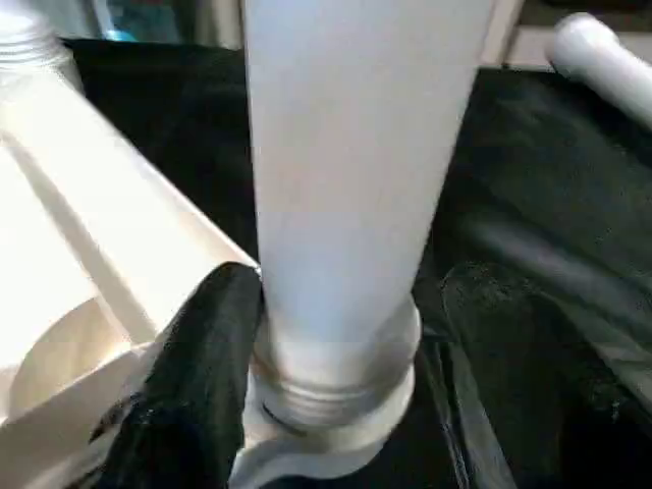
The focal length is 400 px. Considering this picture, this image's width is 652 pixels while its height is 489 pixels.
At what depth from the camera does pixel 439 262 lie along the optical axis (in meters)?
0.24

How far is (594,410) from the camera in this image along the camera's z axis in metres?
0.06

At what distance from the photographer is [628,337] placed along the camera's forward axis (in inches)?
8.10

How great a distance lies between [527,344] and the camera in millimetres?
69

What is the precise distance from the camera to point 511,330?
7.2cm

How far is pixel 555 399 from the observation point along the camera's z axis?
0.06 meters

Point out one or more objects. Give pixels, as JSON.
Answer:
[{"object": "white leg", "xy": [351, 195]}]

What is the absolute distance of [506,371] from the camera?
7.3 centimetres

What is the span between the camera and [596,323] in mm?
212
